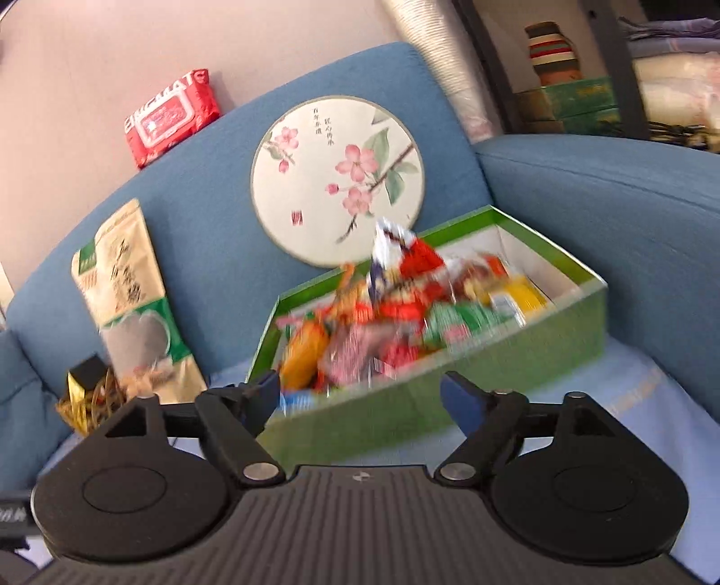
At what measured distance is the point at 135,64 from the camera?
0.379 metres

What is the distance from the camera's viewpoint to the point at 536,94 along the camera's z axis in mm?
360

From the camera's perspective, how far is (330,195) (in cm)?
36.5

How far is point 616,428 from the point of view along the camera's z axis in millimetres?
61

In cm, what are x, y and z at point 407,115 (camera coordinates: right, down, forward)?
(5.2, -21.5, 36.4)

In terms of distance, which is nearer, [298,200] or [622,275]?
[622,275]

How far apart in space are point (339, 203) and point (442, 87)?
0.720ft

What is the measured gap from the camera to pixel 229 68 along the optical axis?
407 millimetres

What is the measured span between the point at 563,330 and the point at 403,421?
0.383 ft

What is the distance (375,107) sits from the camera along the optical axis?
0.328m

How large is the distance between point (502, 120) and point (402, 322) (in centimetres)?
39.5

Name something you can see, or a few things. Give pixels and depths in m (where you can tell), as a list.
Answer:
- round floral fan [338,198]: 0.366 m
- green box [411,409]: 0.199 m
- red wipes pack [171,115]: 0.383 m
- gold wire basket [90,401]

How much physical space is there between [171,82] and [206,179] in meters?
0.224

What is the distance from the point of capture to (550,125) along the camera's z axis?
14.41 inches

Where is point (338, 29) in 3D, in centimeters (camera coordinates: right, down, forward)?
(-3.9, -40.3, 39.5)

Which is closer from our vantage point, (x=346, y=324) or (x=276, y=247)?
(x=346, y=324)

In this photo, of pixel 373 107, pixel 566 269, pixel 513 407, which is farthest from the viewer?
pixel 373 107

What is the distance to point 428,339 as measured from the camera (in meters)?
0.213
